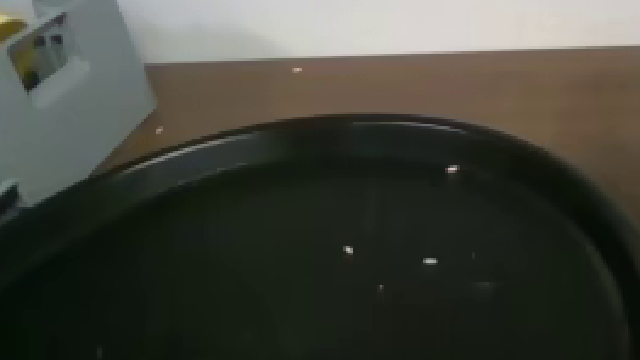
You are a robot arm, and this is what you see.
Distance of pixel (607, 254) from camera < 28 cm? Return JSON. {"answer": false}
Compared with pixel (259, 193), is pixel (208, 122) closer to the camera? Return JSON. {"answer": false}
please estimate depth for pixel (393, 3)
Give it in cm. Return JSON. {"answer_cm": 62.0}
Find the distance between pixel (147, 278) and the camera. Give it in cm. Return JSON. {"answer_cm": 43.9}
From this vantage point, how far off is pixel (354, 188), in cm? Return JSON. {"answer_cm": 47.2}
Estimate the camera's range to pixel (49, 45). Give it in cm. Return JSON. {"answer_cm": 53.9}
